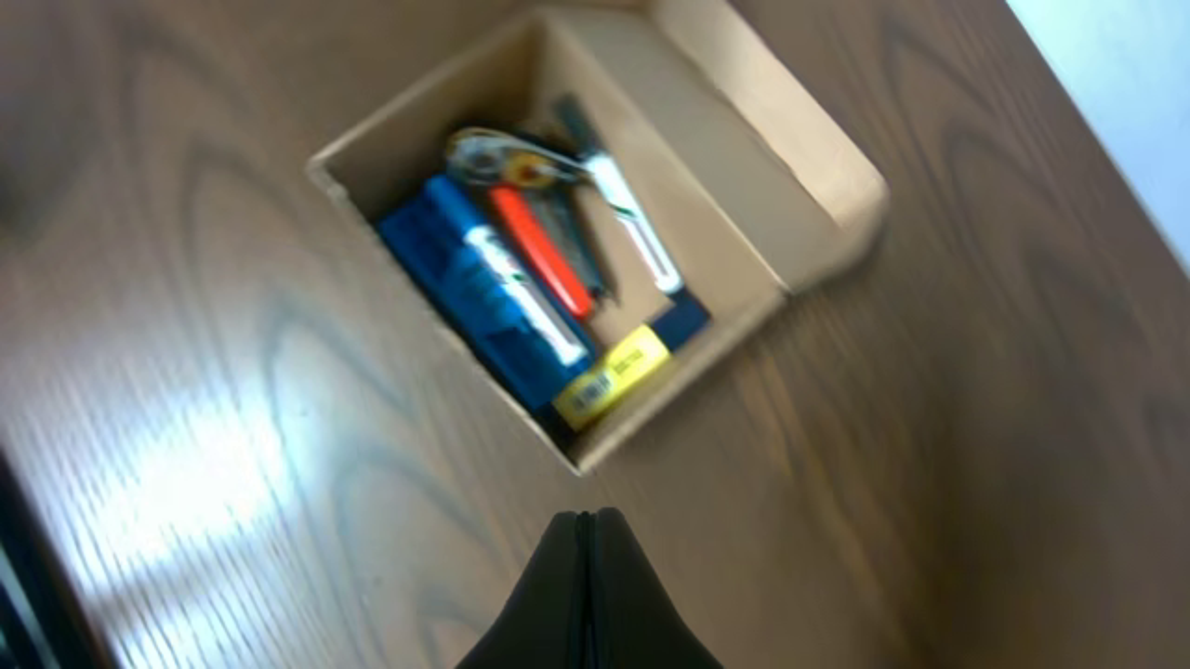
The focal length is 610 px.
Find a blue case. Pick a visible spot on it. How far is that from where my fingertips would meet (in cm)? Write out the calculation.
Where the fingertips would meet: at (588, 553), depth ≈ 9.5 cm
Blue case: at (423, 229), depth ≈ 35.7 cm
Ahead = object depth - fingertip depth = 35.7 - 9.5 = 26.2 cm
Right of the fingertips ≈ -9.8 cm
Down from the fingertips ≈ -9.5 cm
Distance = √(ahead² + right² + down²) = √(26.2² + (-9.8)² + (-9.5)²) = 29.5 cm
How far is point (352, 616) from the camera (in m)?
0.342
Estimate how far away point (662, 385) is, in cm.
29.4
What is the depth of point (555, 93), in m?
0.348
